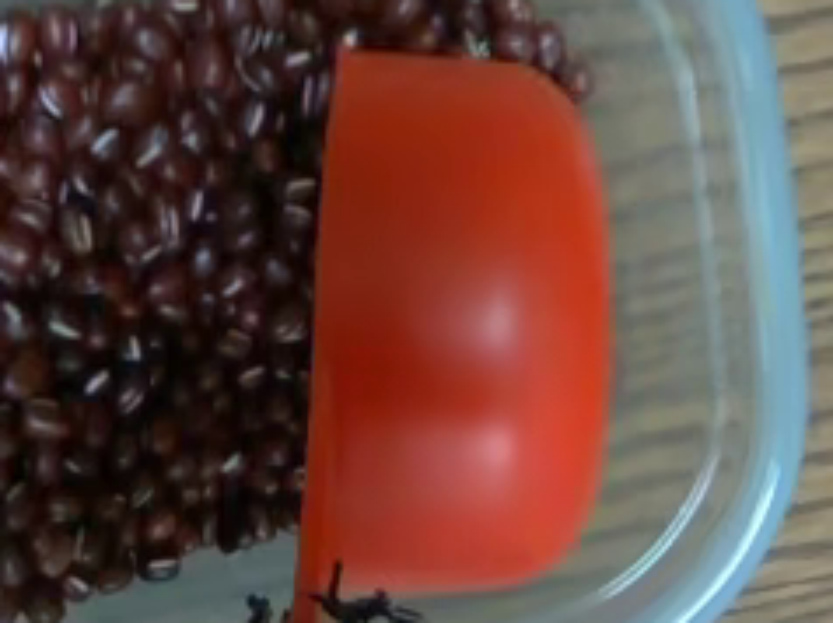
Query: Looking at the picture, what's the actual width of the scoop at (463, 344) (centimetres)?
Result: Best guess: 2.9 cm.
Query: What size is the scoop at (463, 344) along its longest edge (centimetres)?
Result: Somewhere around 5.6 cm.
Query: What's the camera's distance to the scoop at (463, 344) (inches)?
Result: Maybe 4.2 in.
